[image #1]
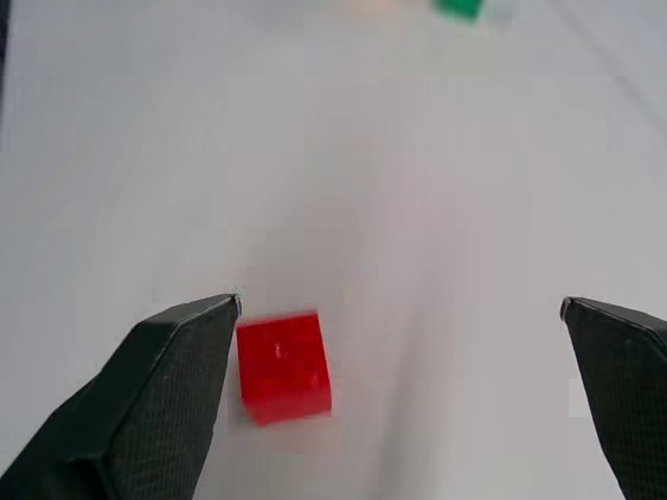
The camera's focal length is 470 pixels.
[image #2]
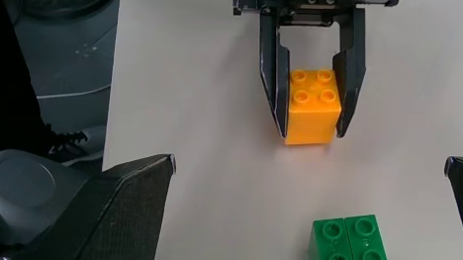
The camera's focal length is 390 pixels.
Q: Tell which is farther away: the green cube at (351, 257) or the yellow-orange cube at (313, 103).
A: The farther one is the yellow-orange cube.
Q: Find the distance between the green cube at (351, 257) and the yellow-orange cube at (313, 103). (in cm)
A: It comes to 8.8 cm.
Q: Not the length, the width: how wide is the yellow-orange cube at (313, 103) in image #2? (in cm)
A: 2.9 cm wide.
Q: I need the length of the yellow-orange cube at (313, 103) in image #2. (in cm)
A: Maybe 4.5 cm.
